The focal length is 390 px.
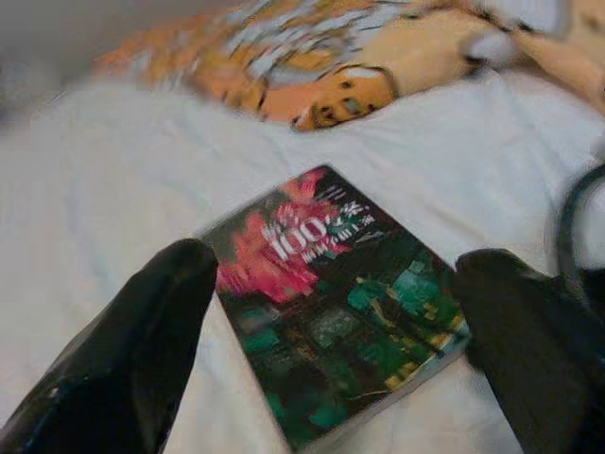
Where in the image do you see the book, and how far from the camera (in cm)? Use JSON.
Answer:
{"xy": [331, 294], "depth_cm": 26.0}

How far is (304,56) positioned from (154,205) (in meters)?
0.389

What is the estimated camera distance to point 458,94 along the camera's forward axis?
0.417m

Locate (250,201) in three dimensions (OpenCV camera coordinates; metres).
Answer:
(-0.056, -0.025, 0.370)

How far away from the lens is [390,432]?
20.0cm

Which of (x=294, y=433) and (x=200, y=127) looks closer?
(x=294, y=433)

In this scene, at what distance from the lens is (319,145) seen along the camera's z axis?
42.3cm

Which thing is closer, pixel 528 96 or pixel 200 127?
pixel 528 96

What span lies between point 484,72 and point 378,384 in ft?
1.190

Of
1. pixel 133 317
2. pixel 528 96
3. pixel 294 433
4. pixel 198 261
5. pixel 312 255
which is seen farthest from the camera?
pixel 528 96

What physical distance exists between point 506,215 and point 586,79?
0.599ft

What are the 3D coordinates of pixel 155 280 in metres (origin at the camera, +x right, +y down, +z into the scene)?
(-0.030, 0.010, 0.074)

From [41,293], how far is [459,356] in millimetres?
354

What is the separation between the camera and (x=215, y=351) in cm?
24.6

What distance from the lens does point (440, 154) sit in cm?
35.8

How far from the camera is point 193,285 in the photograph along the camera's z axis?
0.274ft

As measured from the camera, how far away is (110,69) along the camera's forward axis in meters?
0.941

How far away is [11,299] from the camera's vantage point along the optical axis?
34.3 cm
